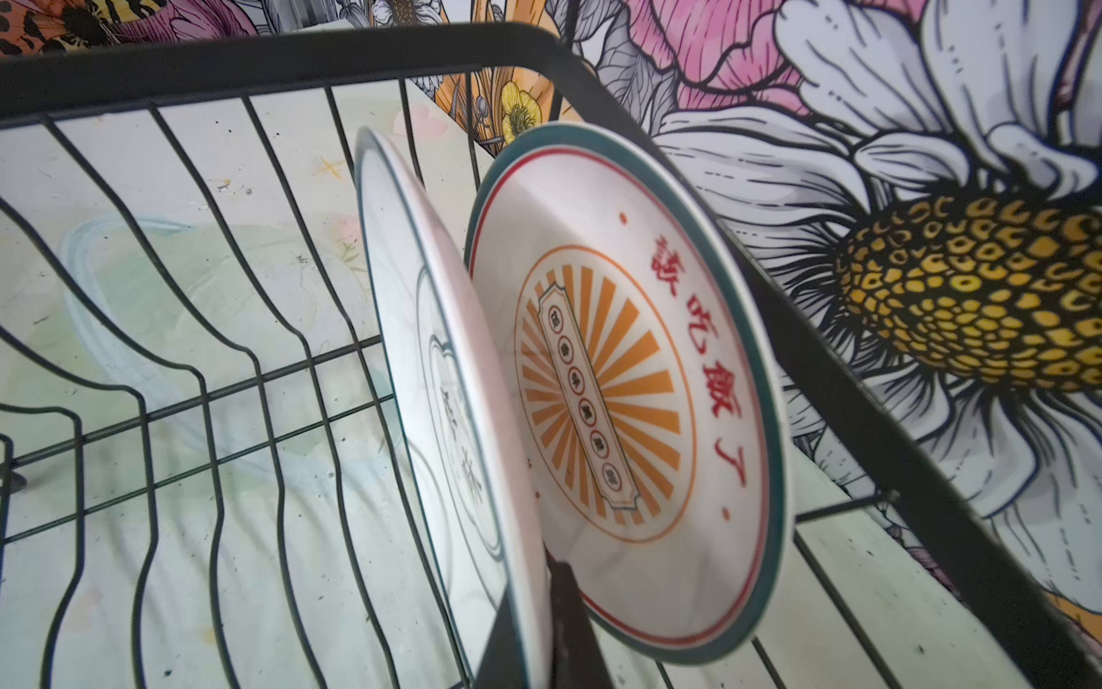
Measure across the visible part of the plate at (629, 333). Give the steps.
Real size ~ 15.1 cm
Edge pixels: (567, 124), (717, 656)
Apparent size = sqrt((717 - 567)**2 + (656 - 124)**2) = 553 px
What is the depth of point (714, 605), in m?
0.113
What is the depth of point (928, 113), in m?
0.143
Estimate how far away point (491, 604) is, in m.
0.159
